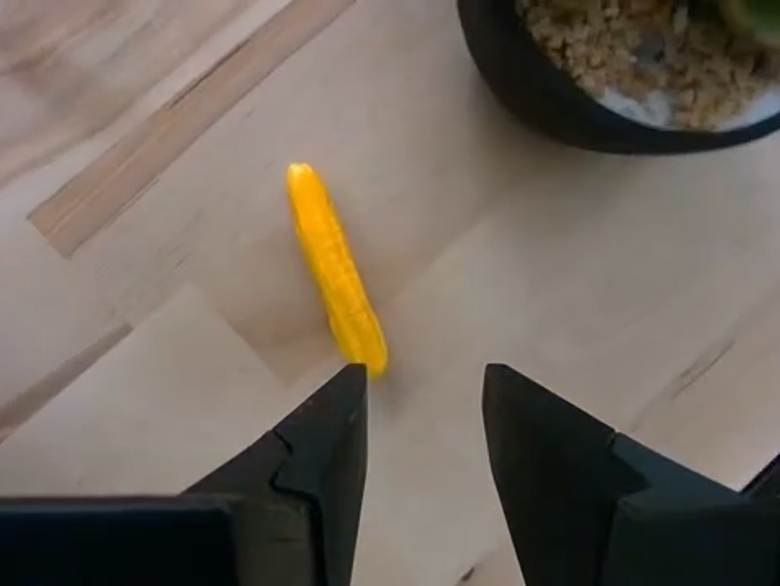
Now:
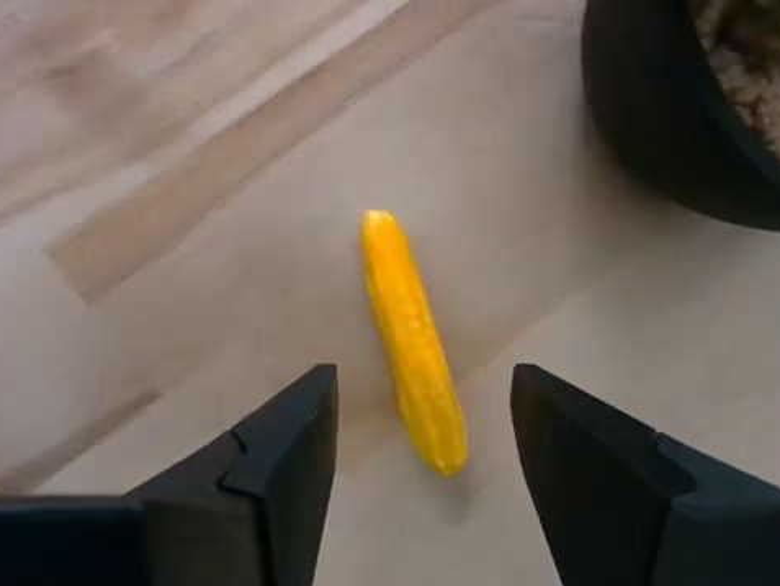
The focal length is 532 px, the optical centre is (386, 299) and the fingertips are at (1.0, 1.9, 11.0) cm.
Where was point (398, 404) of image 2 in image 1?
[328, 323]
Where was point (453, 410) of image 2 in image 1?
[370, 322]
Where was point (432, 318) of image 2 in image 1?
[349, 250]
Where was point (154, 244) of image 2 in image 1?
[115, 204]
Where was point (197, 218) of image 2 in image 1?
[149, 180]
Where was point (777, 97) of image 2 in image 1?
[579, 42]
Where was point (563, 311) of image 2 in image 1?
[469, 239]
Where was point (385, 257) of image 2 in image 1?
[306, 202]
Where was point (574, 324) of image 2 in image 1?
[481, 250]
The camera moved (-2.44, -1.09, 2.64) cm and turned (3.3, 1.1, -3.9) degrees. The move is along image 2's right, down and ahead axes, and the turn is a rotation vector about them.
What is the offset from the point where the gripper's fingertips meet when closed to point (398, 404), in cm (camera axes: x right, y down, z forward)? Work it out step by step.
Same point in image 1: (328, 323)
Lens distortion: small
With the camera's turn undone = (328, 323) rotated by (-3.3, -1.1, 3.9) degrees = (315, 350)
Shift in x = 315 − 398 = -83 px
Pixels from centre = 315 − 386 = -71 px
Depth = (focal length × move right − pixels from centre × move ahead) / shift = (532 × (-2.44) − (-71) × 2.64) / (-83) = (-1298.08 − (-187.44)) / (-83) = -1110.64 / (-83) = 13.4 cm
Right of the camera = (x − centre x) × depth / focal length = (398 − 386) × 13.4 / 532 = 0.3 cm
Down from the camera = (y − centre y) × depth / focal length = (404 − 299) × 13.4 / 532 = 2.6 cm
From the fingertips = (right, down, depth) − fingertips = (0.3, 2.6, 13.4) − (1.0, 1.9, 11.0) = (-0.7, 0.7, 2.4) cm
Would the fingertips close on that exact spot? no
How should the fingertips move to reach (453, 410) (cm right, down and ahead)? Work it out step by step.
Same point in image 1: (370, 322)
Lens distortion: small
With the camera's turn undone = (370, 322) rotated by (-3.3, -1.1, 3.9) degrees = (357, 351)
Shift in x = 357 − 453 = -96 px
Pixels from centre = 357 − 386 = -29 px
Depth = (focal length × move right − pixels from centre × move ahead) / shift = (532 × (-2.44) − (-29) × 2.64) / (-96) = (-1298.08 − (-76.56)) / (-96) = -1221.52 / (-96) = 12.7 cm
Right of the camera = (x − centre x) × depth / focal length = (453 − 386) × 12.7 / 532 = 1.6 cm
Down from the camera = (y − centre y) × depth / focal length = (410 − 299) × 12.7 / 532 = 2.6 cm
From the fingertips = (right, down, depth) − fingertips = (1.6, 2.6, 12.7) − (1.0, 1.9, 11.0) = (0.6, 0.7, 1.7) cm
Would the fingertips close on that exact spot? maybe
